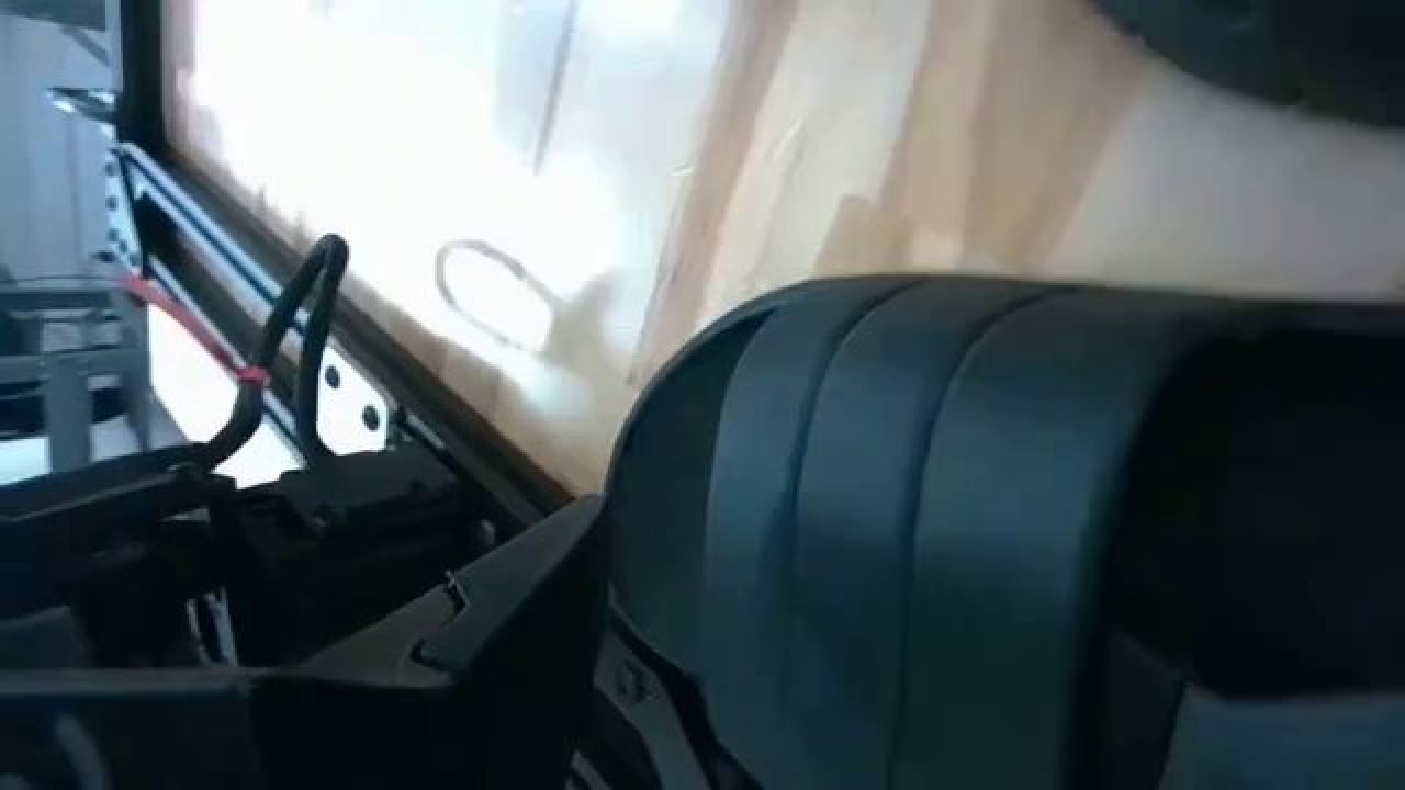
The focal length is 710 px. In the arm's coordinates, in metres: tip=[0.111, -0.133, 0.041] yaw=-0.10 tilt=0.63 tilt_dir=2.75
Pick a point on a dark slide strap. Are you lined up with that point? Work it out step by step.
Dark slide strap: at (929, 505)
Where the gripper would land if lowered vertically: (774, 525)
Error right in the picture ≈ 0.026 m
Error up in the picture ≈ 0.010 m
Picture right, in the arm's axes = (cos(yaw), sin(yaw)) = (cos(-0.10), sin(-0.10)) = (0.995, -0.100)
Picture up, in the arm's axes = (-sin(yaw), cos(yaw)) = (0.100, 0.995)
Move = error right × picture right + error up × picture up = 0.026 × (0.995, -0.100) + 0.010 × (0.100, 0.995) = (0.027, 0.007) m
Target = tip + move = (0.111, -0.133) + (0.027, 0.007) = (0.138, -0.126) m
Length of the move = √(0.027² + 0.007²) = 0.028 m
Lined up (within 0.02 m)? 0.028 ≥ 0.02, so no
